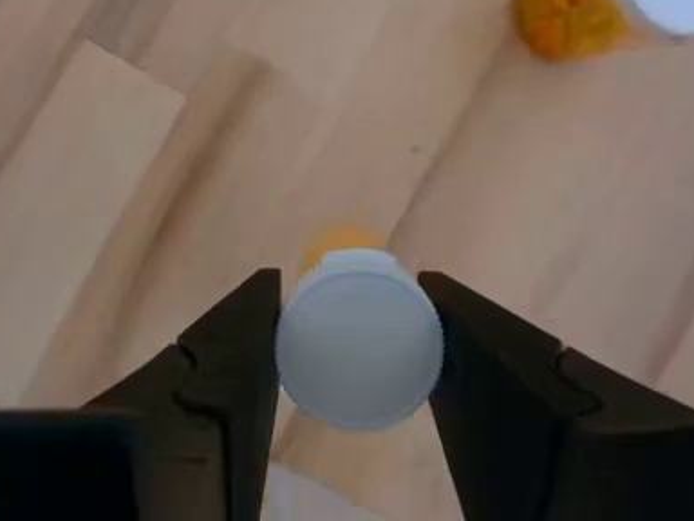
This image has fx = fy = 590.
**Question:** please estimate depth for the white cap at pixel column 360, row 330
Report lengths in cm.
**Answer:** Approximately 9 centimetres.

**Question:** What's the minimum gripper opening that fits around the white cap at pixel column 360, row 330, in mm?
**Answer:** Approximately 26 millimetres.

